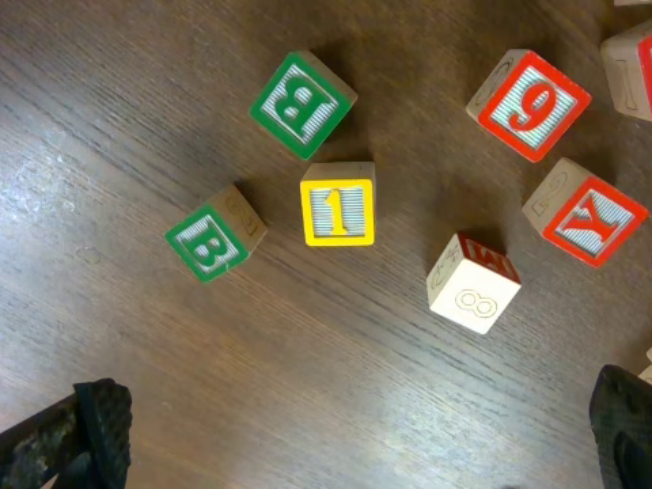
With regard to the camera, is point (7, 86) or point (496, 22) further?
point (7, 86)

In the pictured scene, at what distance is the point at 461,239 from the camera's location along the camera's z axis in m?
0.203

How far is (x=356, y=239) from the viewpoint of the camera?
19.3 centimetres

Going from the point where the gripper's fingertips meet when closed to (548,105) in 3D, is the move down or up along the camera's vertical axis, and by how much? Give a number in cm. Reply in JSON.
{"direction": "up", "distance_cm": 8.6}

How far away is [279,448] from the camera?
0.294m

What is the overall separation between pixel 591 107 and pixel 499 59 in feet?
0.150

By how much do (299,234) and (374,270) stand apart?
4.3 centimetres

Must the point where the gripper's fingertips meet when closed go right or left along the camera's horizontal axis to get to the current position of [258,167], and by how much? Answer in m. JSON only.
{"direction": "left", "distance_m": 0.036}

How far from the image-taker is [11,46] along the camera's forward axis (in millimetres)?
212

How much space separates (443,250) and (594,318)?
0.089 m

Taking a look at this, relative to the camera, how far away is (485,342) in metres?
0.238

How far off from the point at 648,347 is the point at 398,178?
16.2 centimetres

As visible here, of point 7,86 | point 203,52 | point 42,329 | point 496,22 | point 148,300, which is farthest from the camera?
point 42,329

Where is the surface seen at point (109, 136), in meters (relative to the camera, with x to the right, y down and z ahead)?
(-0.107, -0.053, 0.223)

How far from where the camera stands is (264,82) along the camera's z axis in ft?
0.660

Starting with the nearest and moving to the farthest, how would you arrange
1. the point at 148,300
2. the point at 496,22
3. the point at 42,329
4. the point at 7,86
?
the point at 496,22 < the point at 7,86 < the point at 148,300 < the point at 42,329

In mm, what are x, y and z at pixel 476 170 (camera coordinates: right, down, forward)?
(70, -34, 202)

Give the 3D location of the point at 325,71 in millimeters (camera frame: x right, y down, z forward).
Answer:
(0, -71, 181)

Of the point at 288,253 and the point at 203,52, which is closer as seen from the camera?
the point at 203,52

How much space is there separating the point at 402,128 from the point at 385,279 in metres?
0.078

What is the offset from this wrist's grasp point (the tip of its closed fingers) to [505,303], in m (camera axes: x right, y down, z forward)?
(0.076, -0.008, 0.097)

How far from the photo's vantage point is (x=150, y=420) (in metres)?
0.300

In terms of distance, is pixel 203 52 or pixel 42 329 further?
pixel 42 329

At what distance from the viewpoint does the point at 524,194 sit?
0.666 ft

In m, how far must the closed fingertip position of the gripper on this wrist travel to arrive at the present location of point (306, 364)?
0.172

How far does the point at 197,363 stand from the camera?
273 mm

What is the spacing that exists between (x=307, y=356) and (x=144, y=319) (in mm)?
99
